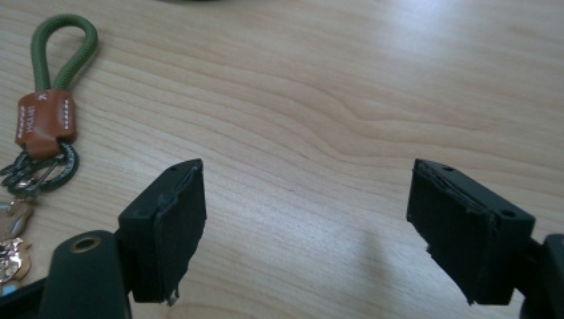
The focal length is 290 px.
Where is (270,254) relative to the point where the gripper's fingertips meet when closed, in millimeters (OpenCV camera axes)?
(-13, 35, 12)

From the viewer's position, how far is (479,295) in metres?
0.067

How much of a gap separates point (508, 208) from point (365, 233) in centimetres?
6.7

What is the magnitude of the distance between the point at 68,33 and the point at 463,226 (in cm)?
25.6

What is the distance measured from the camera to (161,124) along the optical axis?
160mm

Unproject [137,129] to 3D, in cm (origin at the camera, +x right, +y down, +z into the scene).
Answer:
(-7.9, -1.6, 15.9)

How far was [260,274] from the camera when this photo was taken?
120mm

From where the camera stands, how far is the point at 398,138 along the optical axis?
0.151 m

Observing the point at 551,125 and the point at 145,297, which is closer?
the point at 145,297

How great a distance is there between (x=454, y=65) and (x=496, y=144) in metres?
0.057

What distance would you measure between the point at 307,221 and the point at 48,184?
126 millimetres

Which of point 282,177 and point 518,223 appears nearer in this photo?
point 518,223

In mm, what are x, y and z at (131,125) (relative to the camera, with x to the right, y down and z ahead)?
(-84, -19, 160)

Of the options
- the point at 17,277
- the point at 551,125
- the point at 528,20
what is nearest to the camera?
the point at 17,277

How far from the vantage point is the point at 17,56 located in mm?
192

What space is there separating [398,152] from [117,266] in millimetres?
131

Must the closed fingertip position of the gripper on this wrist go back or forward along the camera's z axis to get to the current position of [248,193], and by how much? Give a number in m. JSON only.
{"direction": "forward", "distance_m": 0.026}

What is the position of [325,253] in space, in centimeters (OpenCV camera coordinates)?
(1.9, 4.0, 12.4)

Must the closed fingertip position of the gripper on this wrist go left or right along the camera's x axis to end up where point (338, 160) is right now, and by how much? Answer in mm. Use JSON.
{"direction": "right", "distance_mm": 20}

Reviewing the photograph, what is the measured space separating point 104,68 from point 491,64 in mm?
241

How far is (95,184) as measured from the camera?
143 millimetres

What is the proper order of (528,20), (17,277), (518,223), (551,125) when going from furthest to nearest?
(528,20), (551,125), (17,277), (518,223)

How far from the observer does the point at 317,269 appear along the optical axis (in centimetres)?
12.1

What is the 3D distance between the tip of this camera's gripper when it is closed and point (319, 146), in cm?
4.1

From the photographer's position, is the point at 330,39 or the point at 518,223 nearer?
the point at 518,223

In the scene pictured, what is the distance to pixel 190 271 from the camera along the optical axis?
122mm

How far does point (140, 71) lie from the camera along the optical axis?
18.1 cm
